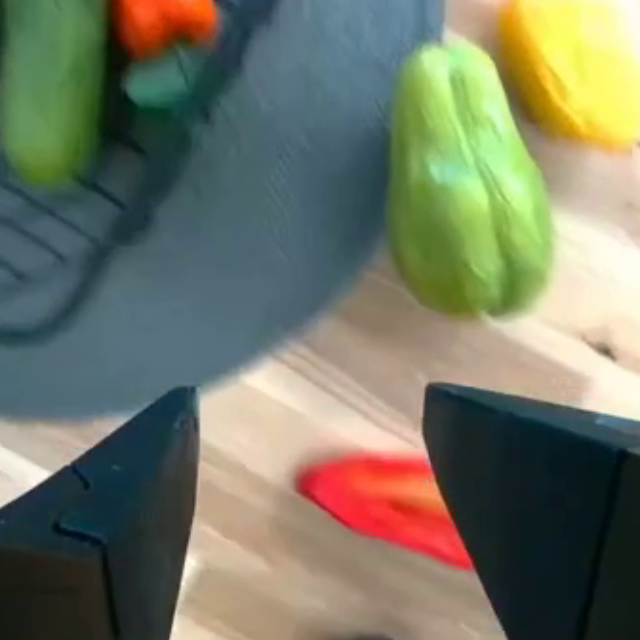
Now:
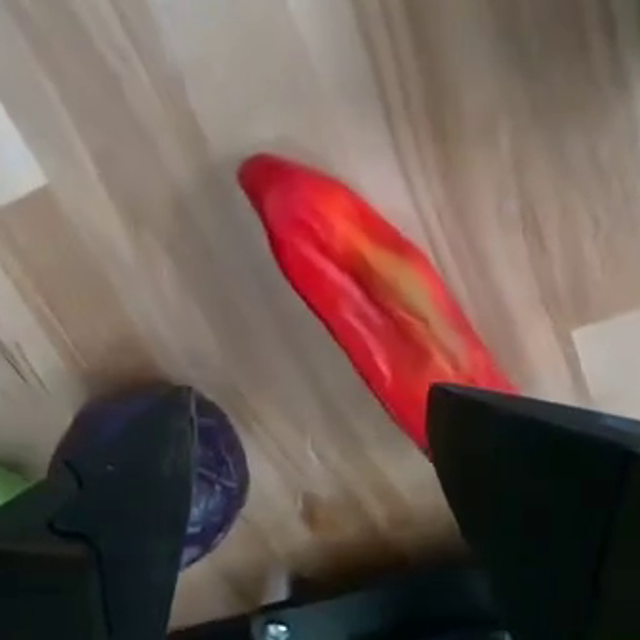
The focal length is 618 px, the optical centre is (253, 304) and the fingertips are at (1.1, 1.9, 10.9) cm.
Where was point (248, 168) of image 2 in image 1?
[298, 482]
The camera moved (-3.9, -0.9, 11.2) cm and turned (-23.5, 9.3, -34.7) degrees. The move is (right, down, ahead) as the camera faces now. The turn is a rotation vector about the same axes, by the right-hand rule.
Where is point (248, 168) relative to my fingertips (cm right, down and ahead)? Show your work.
In image 1: (298, 482)
Lens distortion: small
Without the rotation = (298, 482) rotated by (23.5, -9.3, 34.7) degrees = (170, 203)
Parallax in x = 170 - 248 = -78 px
Pixels from centre = 170 - 253 = -83 px
Depth = (focal length × move right - pixels from centre × move ahead) / parallax = (618 × (-3.9) - (-83) × 11.2) / (-78) = (-2410.2 - (-929.6)) / (-78) = -1480.6 / (-78) = 19.0 cm
Right of the camera = (x - centre x) × depth / focal length = (248 - 253) × 19.0 / 618 = -0.2 cm
Down from the camera = (y - centre y) × depth / focal length = (168 - 304) × 19.0 / 618 = -4.2 cm
From the fingertips = (right, down, depth) - fingertips = (-0.2, -4.2, 19.0) - (1.1, 1.9, 10.9) = (-1.3, -6.1, 8.1) cm
Between the fingers? no
